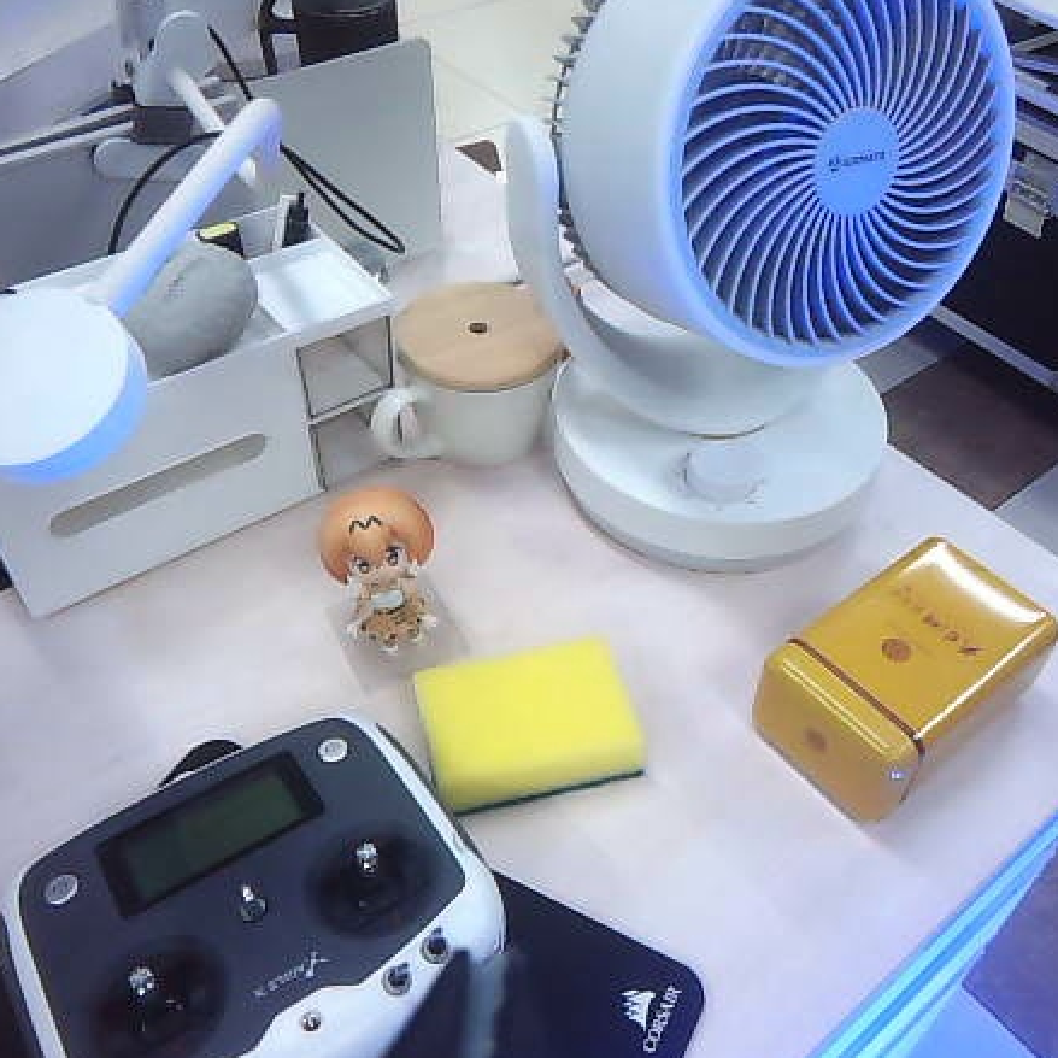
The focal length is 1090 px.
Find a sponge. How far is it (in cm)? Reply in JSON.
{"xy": [526, 724], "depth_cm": 52.8}
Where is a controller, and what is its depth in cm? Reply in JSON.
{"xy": [237, 941], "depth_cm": 42.1}
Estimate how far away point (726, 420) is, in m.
0.638
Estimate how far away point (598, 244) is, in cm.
52.4
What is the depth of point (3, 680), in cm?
56.8
